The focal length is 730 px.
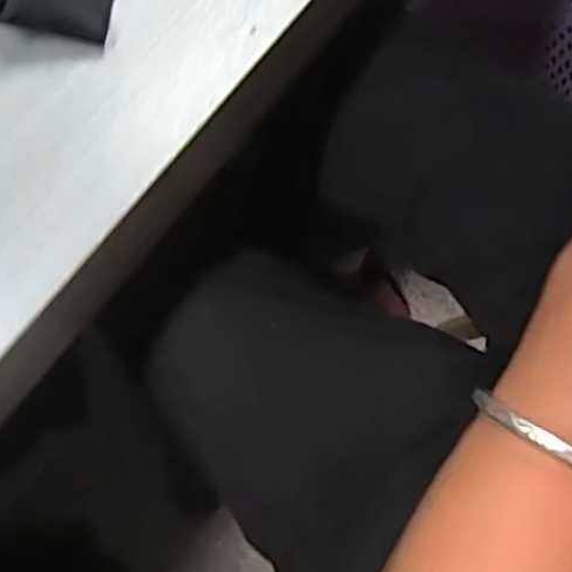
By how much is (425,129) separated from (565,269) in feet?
0.647

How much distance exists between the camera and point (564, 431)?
29.0 centimetres

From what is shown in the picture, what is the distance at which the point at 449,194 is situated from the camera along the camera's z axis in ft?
1.617

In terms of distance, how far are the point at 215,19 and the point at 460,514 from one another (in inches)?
9.76

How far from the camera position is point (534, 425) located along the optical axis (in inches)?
11.59

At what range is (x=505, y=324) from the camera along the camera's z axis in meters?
0.500

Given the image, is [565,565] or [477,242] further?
[477,242]

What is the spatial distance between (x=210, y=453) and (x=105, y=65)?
9.43 inches

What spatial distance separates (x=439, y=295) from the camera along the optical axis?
1.664ft

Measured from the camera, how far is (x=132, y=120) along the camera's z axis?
1.107ft

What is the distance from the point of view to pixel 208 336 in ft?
1.471

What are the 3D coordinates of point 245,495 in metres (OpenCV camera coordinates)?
(-0.026, 0.125, 0.452)

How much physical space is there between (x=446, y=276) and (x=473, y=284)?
18 mm

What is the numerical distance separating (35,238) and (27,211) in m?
0.013

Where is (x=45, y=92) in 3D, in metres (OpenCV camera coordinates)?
(-0.113, -0.091, 0.329)

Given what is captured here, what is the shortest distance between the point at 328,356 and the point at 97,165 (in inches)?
7.72

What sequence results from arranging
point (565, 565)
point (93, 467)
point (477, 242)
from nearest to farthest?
point (565, 565) → point (477, 242) → point (93, 467)

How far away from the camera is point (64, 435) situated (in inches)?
32.59

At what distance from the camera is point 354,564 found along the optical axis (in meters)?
0.444

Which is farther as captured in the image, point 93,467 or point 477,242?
point 93,467

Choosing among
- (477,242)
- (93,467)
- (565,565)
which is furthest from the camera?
(93,467)

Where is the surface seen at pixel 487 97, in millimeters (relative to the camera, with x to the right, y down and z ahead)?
(124, -118, 465)
